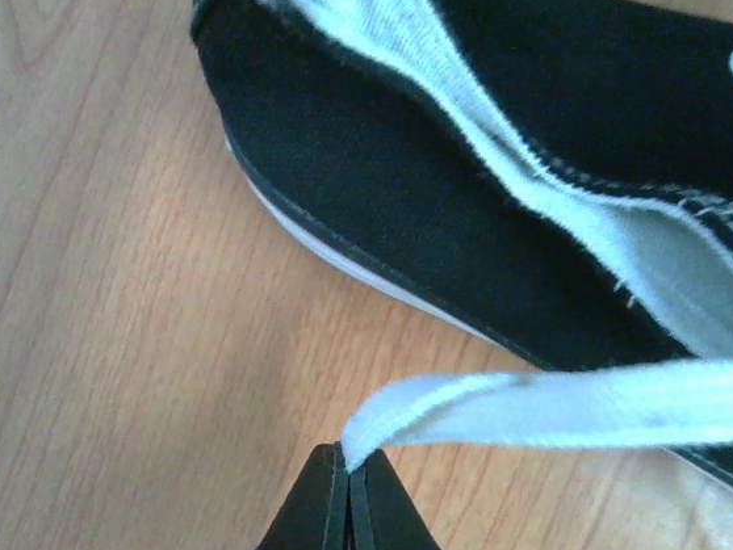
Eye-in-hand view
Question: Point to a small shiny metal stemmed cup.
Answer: Not in the image

Question: how much behind the surface at (669, 34) is the surface at (579, 530)
Answer: 36 mm

Question: Estimate depth: the black canvas @ (364, 197).
Answer: 89 mm

